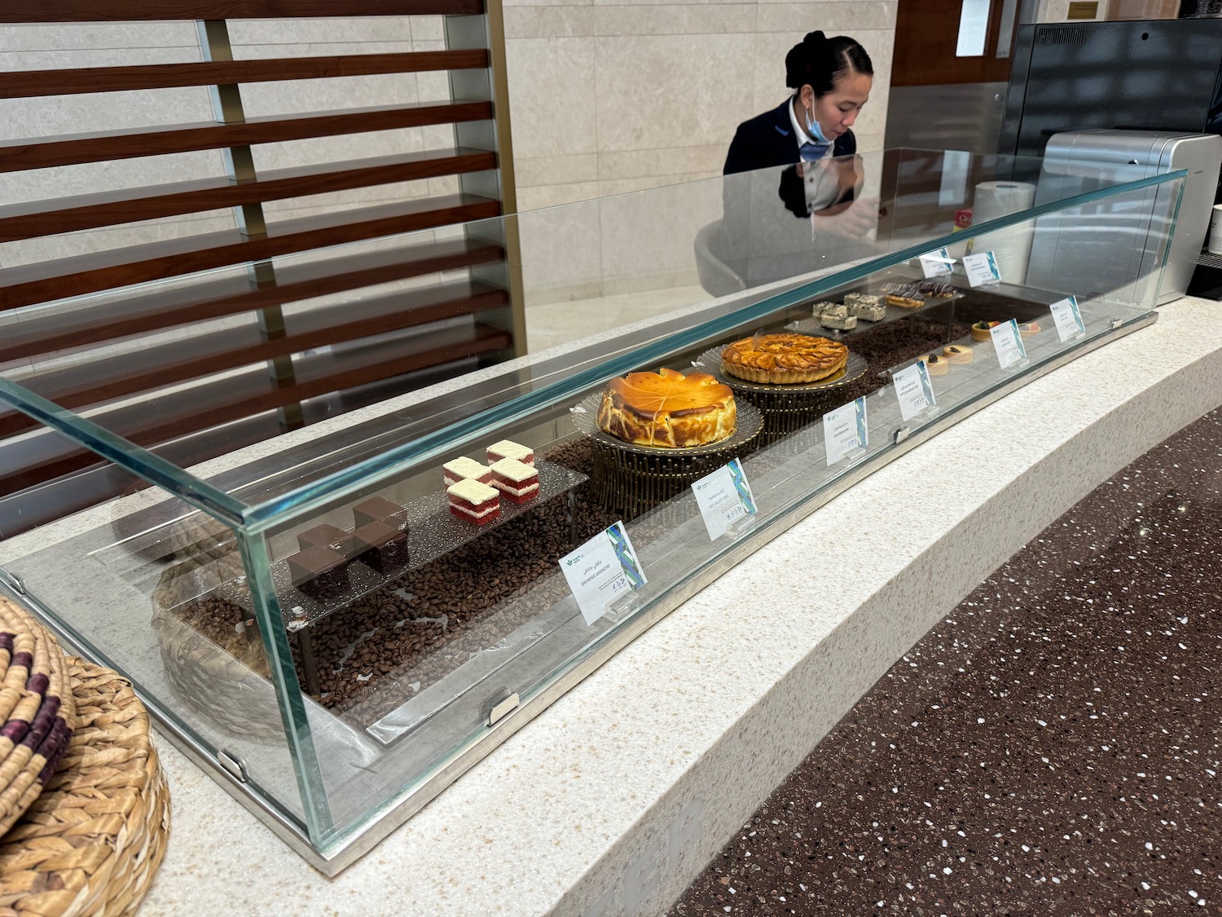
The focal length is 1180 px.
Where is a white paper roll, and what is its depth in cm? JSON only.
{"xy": [1011, 236], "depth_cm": 262.9}
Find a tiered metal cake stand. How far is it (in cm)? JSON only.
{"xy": [655, 464], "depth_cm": 199.6}
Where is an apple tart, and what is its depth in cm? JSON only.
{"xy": [784, 359], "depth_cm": 226.2}
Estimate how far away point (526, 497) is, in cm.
187.7
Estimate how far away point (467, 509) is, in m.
1.823
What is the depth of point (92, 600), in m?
1.832
